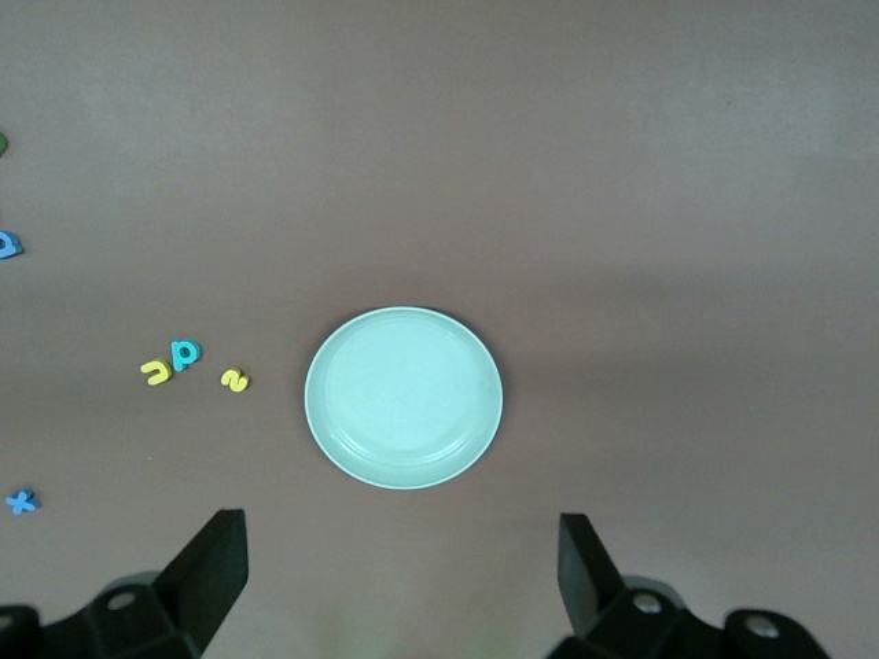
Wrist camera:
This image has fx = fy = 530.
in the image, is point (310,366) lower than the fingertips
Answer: No.
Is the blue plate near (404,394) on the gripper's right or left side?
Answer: It's left for the blue plate near (404,394).
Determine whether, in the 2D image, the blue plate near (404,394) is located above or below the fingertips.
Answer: The blue plate near (404,394) appears above the fingertips in the 2D image.
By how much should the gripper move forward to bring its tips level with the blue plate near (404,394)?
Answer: 38.8cm from the fingertips.
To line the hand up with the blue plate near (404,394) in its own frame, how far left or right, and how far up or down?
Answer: Move the gripper 2.5cm left and 5.1cm down.
